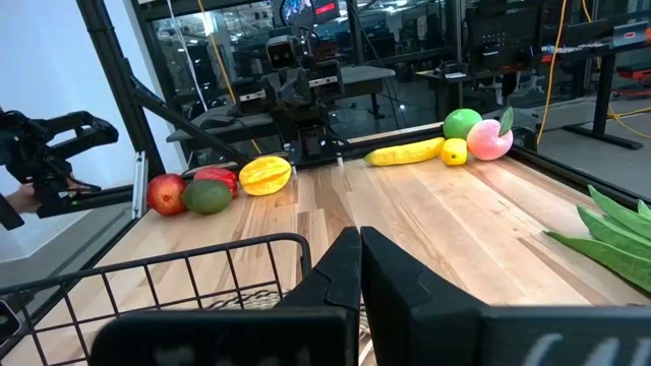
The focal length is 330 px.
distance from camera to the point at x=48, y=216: 73.7 centimetres
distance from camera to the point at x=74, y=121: 73.3 centimetres
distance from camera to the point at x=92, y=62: 283.9 centimetres
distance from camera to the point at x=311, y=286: 6.6 centimetres
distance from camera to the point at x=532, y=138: 64.9 centimetres
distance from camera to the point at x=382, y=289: 7.5 centimetres
